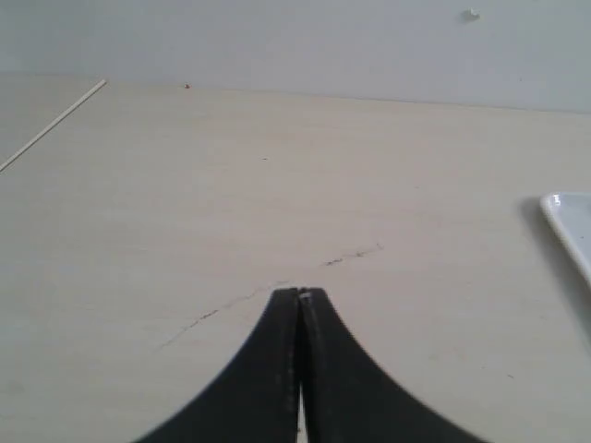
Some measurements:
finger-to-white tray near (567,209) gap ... 41 centimetres.
